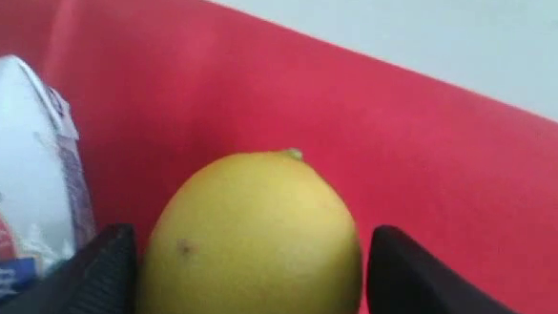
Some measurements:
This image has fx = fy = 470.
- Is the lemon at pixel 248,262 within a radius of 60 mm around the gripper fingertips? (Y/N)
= Y.
